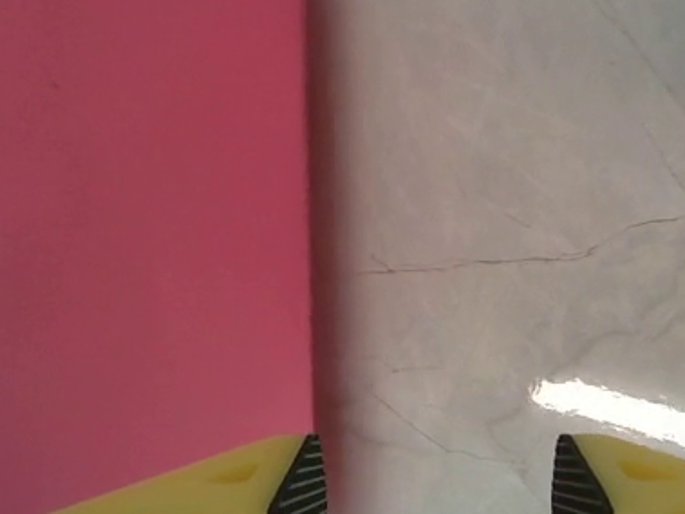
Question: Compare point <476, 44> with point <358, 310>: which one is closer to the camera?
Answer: point <476, 44>

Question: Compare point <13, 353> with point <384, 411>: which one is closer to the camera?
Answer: point <13, 353>

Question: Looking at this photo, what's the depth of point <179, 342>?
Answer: 18.8 centimetres

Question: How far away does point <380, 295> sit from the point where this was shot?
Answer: 19.9 centimetres

